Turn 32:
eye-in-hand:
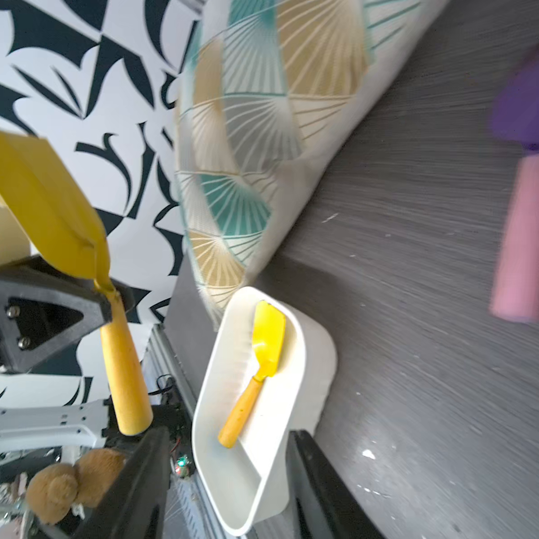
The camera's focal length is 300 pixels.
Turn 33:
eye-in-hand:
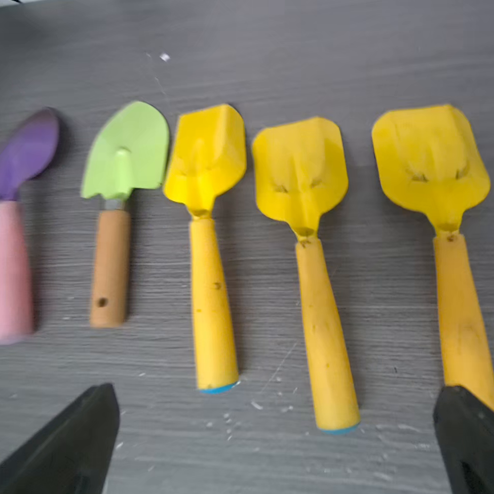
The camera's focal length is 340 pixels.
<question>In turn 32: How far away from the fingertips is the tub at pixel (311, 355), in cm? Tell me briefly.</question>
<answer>approx 22.1 cm</answer>
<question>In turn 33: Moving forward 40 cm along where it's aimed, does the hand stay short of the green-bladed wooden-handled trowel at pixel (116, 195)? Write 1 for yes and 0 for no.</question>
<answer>0</answer>
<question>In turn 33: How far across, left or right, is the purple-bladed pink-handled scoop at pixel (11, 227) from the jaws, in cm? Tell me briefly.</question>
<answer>Maybe 22.2 cm to the left.</answer>
